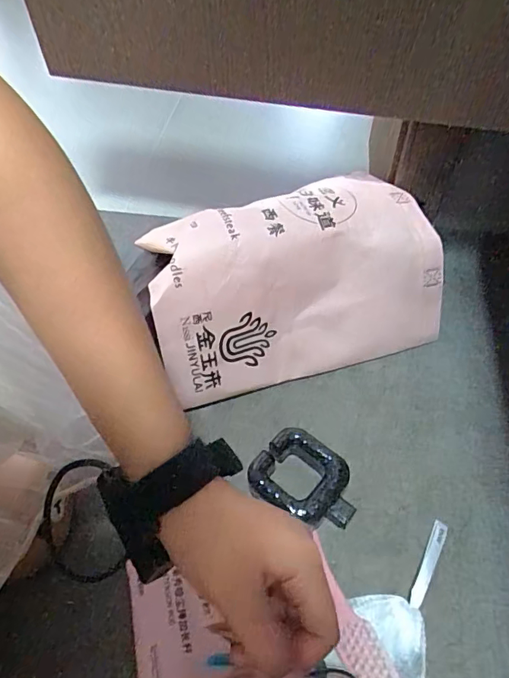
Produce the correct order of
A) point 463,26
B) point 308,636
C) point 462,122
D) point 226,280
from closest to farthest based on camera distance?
point 308,636 → point 463,26 → point 226,280 → point 462,122

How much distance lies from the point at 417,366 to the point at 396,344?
0.111ft

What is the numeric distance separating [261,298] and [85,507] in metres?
0.247

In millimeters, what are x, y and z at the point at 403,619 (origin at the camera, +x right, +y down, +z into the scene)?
(119, 224, 376)

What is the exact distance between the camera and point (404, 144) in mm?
562

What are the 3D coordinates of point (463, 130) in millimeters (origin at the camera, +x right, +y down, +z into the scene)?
(225, -226, 507)

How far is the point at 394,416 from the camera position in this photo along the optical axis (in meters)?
0.494

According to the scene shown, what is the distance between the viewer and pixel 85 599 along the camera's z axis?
1.225ft

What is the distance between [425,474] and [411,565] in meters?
0.087

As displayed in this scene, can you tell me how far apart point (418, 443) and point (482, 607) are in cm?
14.7

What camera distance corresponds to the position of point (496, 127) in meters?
0.499

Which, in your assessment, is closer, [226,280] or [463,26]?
[463,26]

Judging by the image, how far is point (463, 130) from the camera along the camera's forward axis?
507mm

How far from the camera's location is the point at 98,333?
0.770 feet

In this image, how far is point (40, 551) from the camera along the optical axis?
369mm

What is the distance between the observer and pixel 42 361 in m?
0.255

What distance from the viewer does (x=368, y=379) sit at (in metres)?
0.520

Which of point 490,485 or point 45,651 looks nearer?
point 45,651

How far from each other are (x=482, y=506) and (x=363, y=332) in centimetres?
20.4

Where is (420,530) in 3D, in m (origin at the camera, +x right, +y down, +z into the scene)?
(0.150, 0.173, 0.424)

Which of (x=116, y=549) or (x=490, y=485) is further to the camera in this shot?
(x=490, y=485)

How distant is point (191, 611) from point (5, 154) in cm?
35.4

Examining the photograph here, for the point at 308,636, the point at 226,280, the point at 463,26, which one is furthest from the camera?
the point at 226,280
